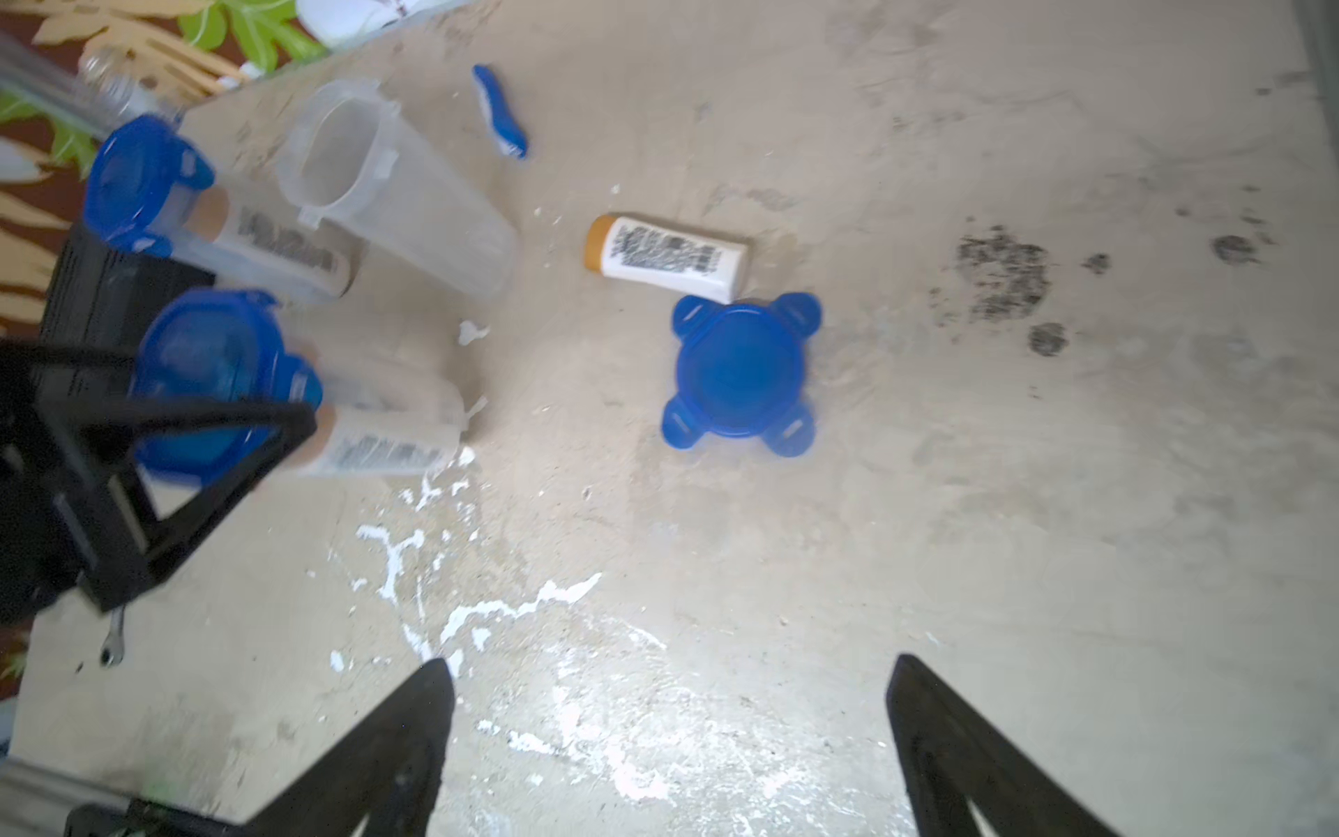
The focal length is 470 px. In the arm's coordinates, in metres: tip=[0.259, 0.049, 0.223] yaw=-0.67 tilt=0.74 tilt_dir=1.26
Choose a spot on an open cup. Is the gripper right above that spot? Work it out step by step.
Open cup: pixel (391, 189)
Where the gripper would land: (773, 580)
Offset right in the picture ≈ -0.197 m
Offset up in the picture ≈ 0.208 m
Picture right, in the arm's axes = (cos(yaw), sin(yaw)) = (cos(-0.67), sin(-0.67)) = (0.784, -0.621)
Picture up, in the arm's axes = (-sin(yaw), cos(yaw)) = (0.621, 0.784)
Move = offset right × picture right + offset up × picture up = -0.197 × (0.784, -0.621) + 0.208 × (0.621, 0.784) = (-0.025, 0.285) m
Target = tip + move = (0.259, 0.049) + (-0.025, 0.285) = (0.234, 0.334) m
Distance to move = √((-0.025)² + 0.285²) = 0.286 m
Lined up (within 0.02 m)? 0.286 ≥ 0.02, so no
